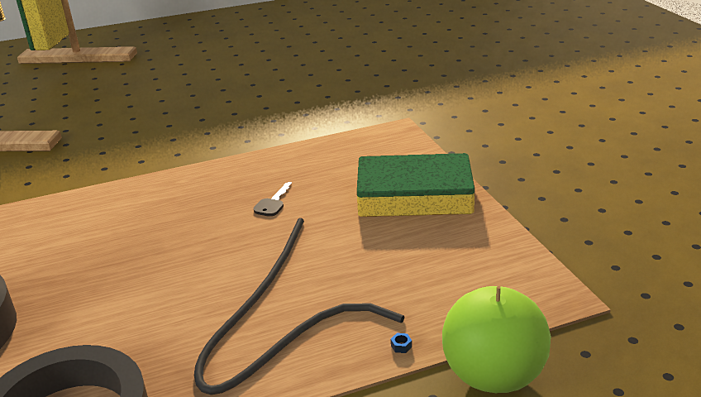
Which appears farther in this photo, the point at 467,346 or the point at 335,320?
the point at 335,320

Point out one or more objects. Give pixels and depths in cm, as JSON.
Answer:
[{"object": "nut", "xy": [401, 339], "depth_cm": 53.8}]

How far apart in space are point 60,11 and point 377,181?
0.577 m

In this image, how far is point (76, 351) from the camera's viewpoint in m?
0.514

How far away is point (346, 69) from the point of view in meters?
0.986

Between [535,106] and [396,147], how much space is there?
183 mm

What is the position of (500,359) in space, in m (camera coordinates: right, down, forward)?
(0.089, 0.096, 0.458)

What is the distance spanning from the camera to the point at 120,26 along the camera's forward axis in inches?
46.74

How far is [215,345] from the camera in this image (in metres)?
0.544

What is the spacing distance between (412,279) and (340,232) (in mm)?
90

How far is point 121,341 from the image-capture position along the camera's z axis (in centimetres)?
55.7

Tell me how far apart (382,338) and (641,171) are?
335 millimetres

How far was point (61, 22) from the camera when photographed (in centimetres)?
101.8

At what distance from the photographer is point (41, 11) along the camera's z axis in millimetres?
966

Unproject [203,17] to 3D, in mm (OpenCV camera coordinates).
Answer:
(-229, -282, 1199)

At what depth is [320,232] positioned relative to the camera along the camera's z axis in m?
0.663

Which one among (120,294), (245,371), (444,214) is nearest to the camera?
(245,371)

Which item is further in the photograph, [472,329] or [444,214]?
[444,214]
